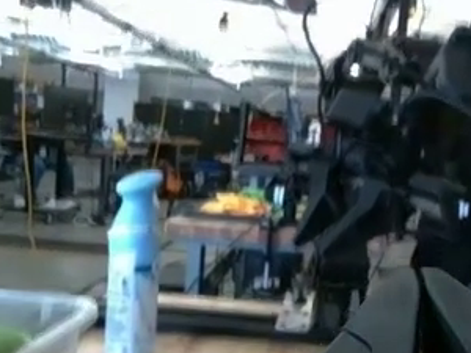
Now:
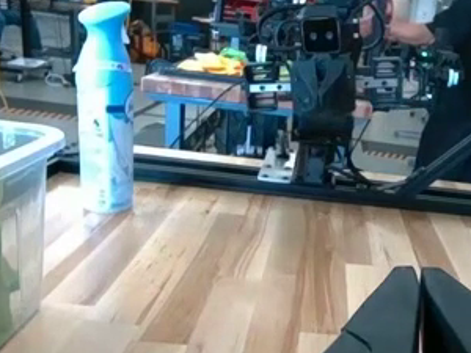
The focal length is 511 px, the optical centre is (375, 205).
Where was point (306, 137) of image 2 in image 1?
[323, 278]
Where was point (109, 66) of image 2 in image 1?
[140, 229]
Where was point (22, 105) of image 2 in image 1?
[49, 246]
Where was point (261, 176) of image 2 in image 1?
[279, 325]
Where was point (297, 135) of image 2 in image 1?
[314, 279]
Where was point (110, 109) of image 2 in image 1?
[139, 269]
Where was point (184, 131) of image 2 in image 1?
[204, 270]
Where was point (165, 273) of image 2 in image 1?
out of view
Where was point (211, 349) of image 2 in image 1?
out of view
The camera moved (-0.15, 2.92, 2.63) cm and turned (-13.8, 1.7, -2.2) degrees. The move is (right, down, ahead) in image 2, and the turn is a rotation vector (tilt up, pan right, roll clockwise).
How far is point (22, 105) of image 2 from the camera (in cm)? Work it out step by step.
Same point in image 1: (49, 246)
Lens distortion: too large to triangulate
Depth by eye ≈ 400.5 cm
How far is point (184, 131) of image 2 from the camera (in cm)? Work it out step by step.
Same point in image 1: (204, 270)
Lens distortion: small
Corrected for the turn = (204, 270) rotated by (13.8, -1.7, 2.2) degrees = (187, 139)
Disparity in y = 139 - 131 = 8 px, too small to triangulate
Depth by eye ≈ 182.3 cm
